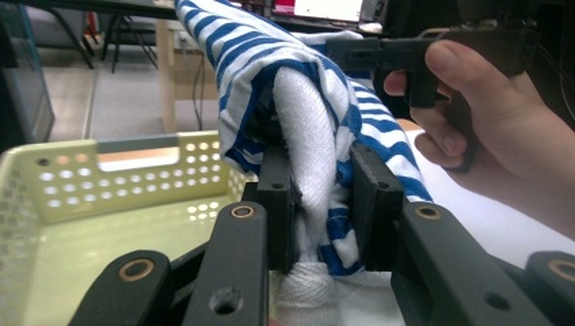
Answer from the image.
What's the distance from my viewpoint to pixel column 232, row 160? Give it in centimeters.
Around 11.1 centimeters.
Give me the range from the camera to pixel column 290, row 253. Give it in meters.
That's 0.086 meters.
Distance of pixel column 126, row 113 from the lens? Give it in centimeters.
It's roughly 210.7 centimeters from the lens.
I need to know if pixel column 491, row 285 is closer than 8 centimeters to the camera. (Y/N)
Y
